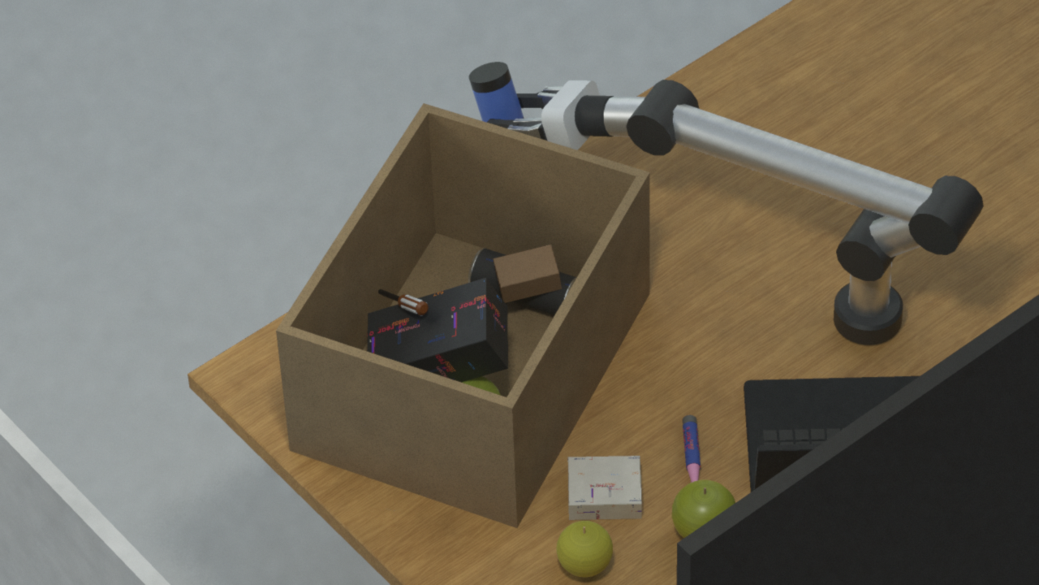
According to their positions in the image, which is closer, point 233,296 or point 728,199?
point 728,199

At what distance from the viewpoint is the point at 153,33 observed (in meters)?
5.833

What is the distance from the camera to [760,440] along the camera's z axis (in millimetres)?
4379

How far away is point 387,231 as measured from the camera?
4.458 m

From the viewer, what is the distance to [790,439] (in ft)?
14.360

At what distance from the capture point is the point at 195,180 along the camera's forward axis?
5616 mm

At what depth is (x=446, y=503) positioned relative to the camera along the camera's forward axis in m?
4.341

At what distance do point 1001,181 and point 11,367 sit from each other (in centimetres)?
155.2

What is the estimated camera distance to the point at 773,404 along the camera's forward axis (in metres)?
4.416

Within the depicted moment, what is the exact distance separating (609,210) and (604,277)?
0.138 m

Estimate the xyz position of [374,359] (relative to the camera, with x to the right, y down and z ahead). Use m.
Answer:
(-0.166, 0.077, 4.205)

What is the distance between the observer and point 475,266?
4524 mm

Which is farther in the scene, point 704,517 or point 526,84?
point 526,84

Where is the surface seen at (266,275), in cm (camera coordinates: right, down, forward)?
(-37.8, -2.6, 548.3)

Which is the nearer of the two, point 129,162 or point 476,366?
point 476,366

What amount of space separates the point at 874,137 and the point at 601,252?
1.879ft

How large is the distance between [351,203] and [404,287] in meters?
1.021
